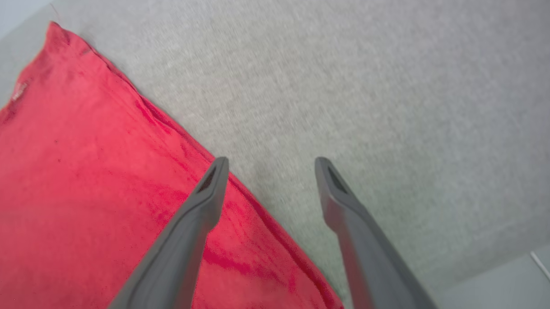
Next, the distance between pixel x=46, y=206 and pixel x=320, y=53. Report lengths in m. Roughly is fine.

Around 0.21 m.

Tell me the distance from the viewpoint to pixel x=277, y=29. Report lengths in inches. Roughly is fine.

Around 6 in.

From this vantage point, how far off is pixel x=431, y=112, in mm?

Around 117 mm.

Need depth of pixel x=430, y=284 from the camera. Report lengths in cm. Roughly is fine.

Looks like 10 cm.

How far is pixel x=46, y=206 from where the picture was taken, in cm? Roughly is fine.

Looks like 14 cm.

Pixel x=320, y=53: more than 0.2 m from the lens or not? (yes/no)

no

